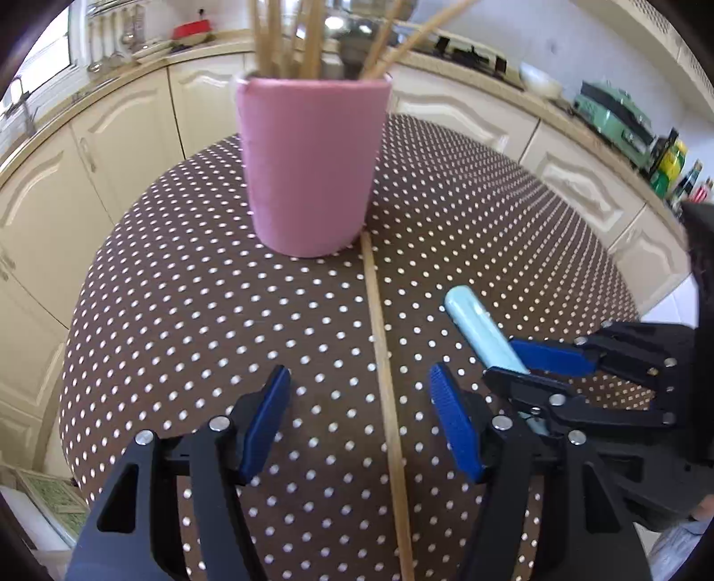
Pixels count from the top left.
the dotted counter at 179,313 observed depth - 145 millimeters.
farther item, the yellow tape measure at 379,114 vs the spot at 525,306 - No yellow tape measure in view.
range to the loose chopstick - 137 millimeters.
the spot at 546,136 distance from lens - 455 millimeters.
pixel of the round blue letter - Not visible.
